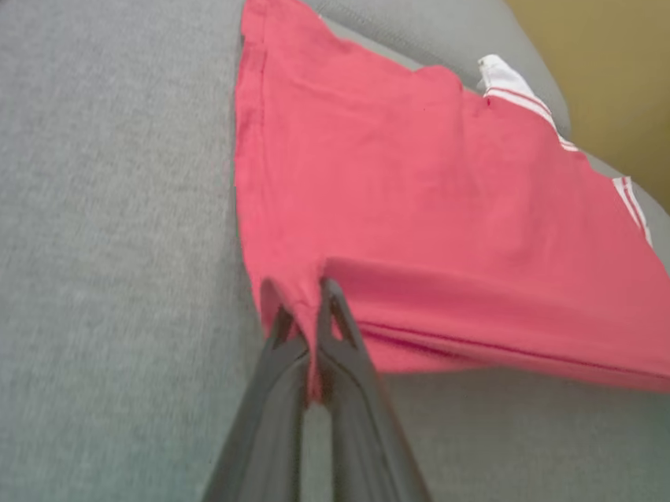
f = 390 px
What's the camera depth reading for the mustard cushion at (659, 61)?
Answer: 66.7 cm
is the point at (410, 241) more distant from the lens than the point at (475, 147)
Answer: Nope
The garment at (421, 212) is less than 10 cm from camera, true?
Answer: Nope
Work out how far the point at (386, 104) is from the camera's viewpoint.
Answer: 28.9 cm
The point at (7, 492) is how far from the camera?
Answer: 9.9 cm
Depth of the point at (44, 337) from the viewer?
Answer: 12.1 cm
Distance of the point at (585, 76) from the lens?
Answer: 77.9 cm
